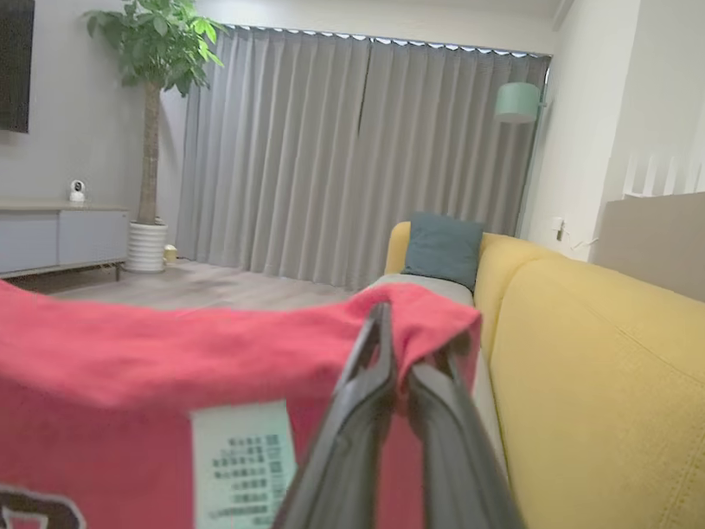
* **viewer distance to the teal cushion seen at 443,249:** 259 cm
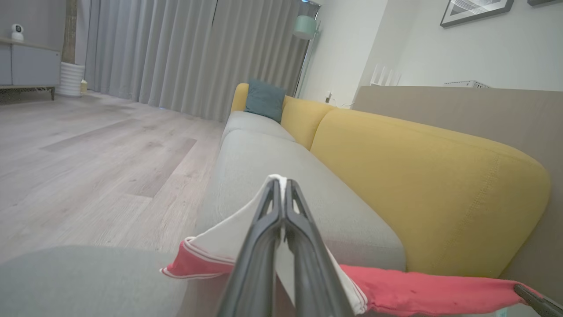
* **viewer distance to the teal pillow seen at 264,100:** 255 cm
